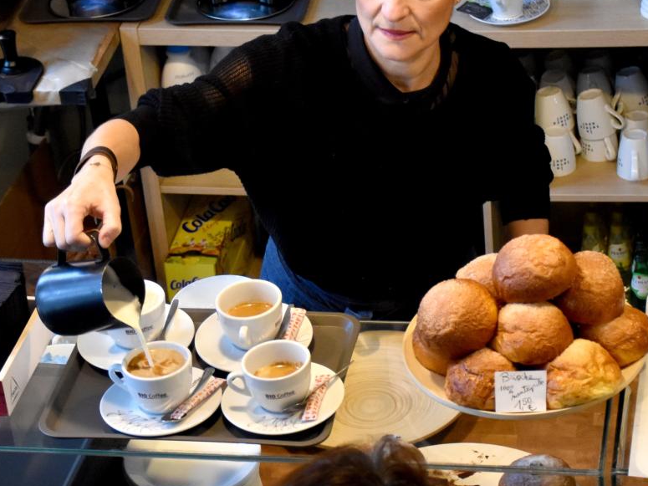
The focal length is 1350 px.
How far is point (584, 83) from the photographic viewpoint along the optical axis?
3.63 metres

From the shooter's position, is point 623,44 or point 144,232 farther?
point 144,232

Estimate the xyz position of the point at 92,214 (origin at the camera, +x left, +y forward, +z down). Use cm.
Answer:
(33, 194, -4)

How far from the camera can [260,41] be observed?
7.80 ft

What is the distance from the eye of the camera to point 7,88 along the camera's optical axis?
3343 mm

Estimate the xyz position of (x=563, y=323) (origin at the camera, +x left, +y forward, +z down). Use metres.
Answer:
(-0.32, 1.79, 0.11)

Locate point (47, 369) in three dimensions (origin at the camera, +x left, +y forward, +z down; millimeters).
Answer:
(414, 2015, 189)

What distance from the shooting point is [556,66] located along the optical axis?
3.72 metres

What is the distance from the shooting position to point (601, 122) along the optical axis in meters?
3.62

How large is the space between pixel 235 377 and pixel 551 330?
18.3 inches

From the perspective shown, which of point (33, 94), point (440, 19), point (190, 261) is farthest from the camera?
point (190, 261)

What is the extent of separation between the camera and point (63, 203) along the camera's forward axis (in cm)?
192

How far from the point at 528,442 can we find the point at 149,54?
84.9 inches

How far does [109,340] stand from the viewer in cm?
205

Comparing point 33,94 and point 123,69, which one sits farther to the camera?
point 123,69

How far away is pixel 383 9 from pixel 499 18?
1.28 meters

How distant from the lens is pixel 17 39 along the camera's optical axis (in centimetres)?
360

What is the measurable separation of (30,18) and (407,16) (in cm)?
176

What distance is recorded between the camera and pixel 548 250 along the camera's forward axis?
180 centimetres

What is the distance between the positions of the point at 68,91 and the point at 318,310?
3.62 ft

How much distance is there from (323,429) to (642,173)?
1.99 m

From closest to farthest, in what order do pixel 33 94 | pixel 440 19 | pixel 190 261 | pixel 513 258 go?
pixel 513 258 < pixel 440 19 < pixel 33 94 < pixel 190 261

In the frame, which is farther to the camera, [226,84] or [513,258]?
[226,84]
